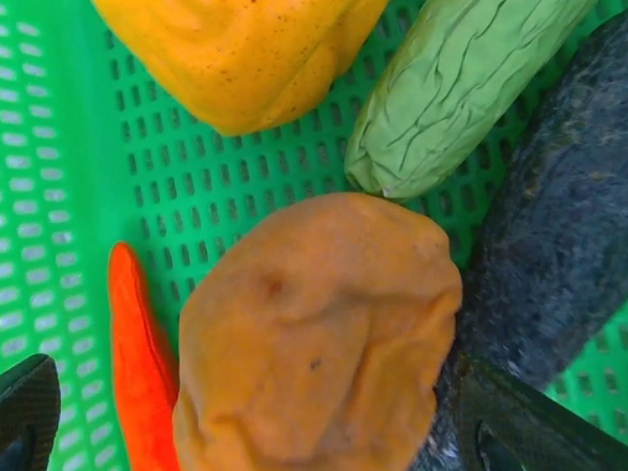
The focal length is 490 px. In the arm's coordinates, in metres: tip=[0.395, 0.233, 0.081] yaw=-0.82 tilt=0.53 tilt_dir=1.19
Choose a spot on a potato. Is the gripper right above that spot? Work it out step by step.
Potato: pixel (314, 340)
Spot straight below the gripper: (259, 373)
Offset right in the image ~ 0.011 m
Offset up in the image ~ 0.007 m
Image right, in the arm's axes = (cos(yaw), sin(yaw)) = (cos(-0.82), sin(-0.82)) = (0.682, -0.731)
Image up, in the arm's axes = (-sin(yaw), cos(yaw)) = (0.731, 0.682)
Move = offset right * image right + offset up * image up = 0.011 * (0.682, -0.731) + 0.007 * (0.731, 0.682) = (0.013, -0.003) m
Goal = tip + move = (0.395, 0.233) + (0.013, -0.003) = (0.408, 0.230) m
Length of the move = sqrt(0.013**2 + (-0.003)**2) = 0.013 m
Lined up (within 0.02 m)? 0.013 < 0.02, so yes
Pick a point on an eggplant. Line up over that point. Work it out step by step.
Eggplant: pixel (574, 228)
Spot straight below the gripper: (259, 373)
Offset right in the image ~ 0.067 m
Offset up in the image ~ 0.029 m
Image right, in the arm's axes = (cos(yaw), sin(yaw)) = (cos(-0.82), sin(-0.82)) = (0.682, -0.731)
Image up, in the arm's axes = (-sin(yaw), cos(yaw)) = (0.731, 0.682)
Move = offset right * image right + offset up * image up = 0.067 * (0.682, -0.731) + 0.029 * (0.731, 0.682) = (0.067, -0.029) m
Goal = tip + move = (0.395, 0.233) + (0.067, -0.029) = (0.462, 0.204) m
Length of the move = sqrt(0.067**2 + (-0.029)**2) = 0.073 m
Lined up before moving (within 0.02 m)? 0.073 >= 0.02, so no
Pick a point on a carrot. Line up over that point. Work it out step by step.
Carrot: pixel (140, 377)
Spot straight below the gripper: (259, 373)
Offset right in the image ~ -0.045 m
Offset up in the image ~ -0.016 m
Image right, in the arm's axes = (cos(yaw), sin(yaw)) = (cos(-0.82), sin(-0.82)) = (0.682, -0.731)
Image up, in the arm's axes = (-sin(yaw), cos(yaw)) = (0.731, 0.682)
Move = offset right * image right + offset up * image up = -0.045 * (0.682, -0.731) + (-0.016) * (0.731, 0.682) = (-0.042, 0.022) m
Goal = tip + move = (0.395, 0.233) + (-0.042, 0.022) = (0.353, 0.255) m
Length of the move = sqrt((-0.042)**2 + 0.022**2) = 0.047 m
Lined up before moving (within 0.02 m)? 0.047 >= 0.02, so no
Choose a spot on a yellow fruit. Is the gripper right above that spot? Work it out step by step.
Yellow fruit: pixel (239, 5)
Spot straight below the gripper: (259, 373)
Offset right in the image ~ -0.001 m
Offset up in the image ~ 0.074 m
Image right, in the arm's axes = (cos(yaw), sin(yaw)) = (cos(-0.82), sin(-0.82)) = (0.682, -0.731)
Image up, in the arm's axes = (-sin(yaw), cos(yaw)) = (0.731, 0.682)
Move = offset right * image right + offset up * image up = -0.001 * (0.682, -0.731) + 0.074 * (0.731, 0.682) = (0.053, 0.051) m
Goal = tip + move = (0.395, 0.233) + (0.053, 0.051) = (0.448, 0.284) m
Length of the move = sqrt(0.053**2 + 0.051**2) = 0.074 m
Lined up (within 0.02 m)? 0.074 >= 0.02, so no
